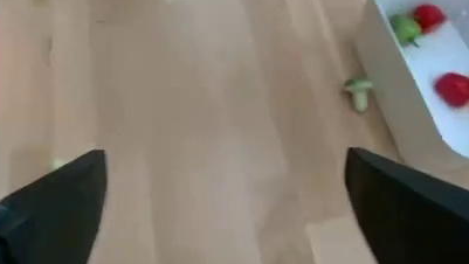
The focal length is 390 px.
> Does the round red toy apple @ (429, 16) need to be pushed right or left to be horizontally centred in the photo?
left
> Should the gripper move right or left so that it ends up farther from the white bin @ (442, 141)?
left
